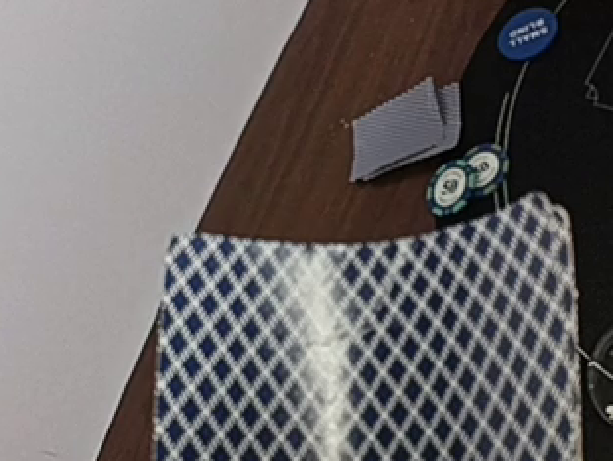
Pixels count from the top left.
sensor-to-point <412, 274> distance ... 8.9cm.
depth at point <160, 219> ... 62.6cm.
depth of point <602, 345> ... 31.2cm.
